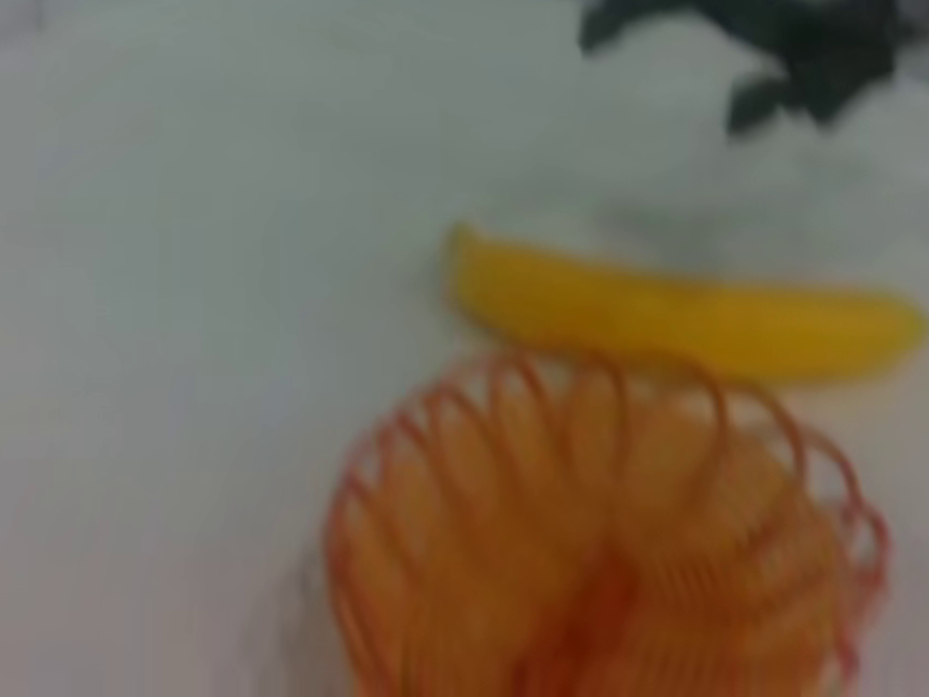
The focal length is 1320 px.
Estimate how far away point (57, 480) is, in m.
0.397
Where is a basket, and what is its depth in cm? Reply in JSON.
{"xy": [563, 524], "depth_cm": 37.3}
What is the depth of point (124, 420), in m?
0.428
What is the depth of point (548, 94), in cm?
75.7
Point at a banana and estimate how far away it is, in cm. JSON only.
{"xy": [548, 300], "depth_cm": 48.4}
